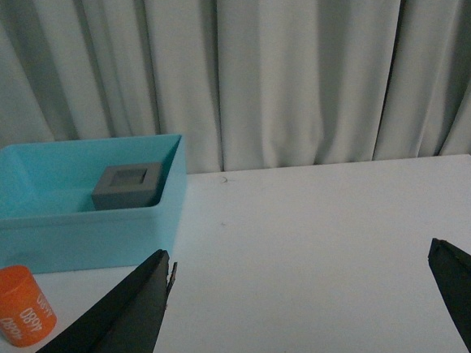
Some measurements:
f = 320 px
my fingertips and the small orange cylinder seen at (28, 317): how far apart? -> about 37.6 centimeters
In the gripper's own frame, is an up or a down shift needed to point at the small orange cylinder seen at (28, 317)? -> down
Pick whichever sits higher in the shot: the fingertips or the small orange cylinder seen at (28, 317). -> the fingertips
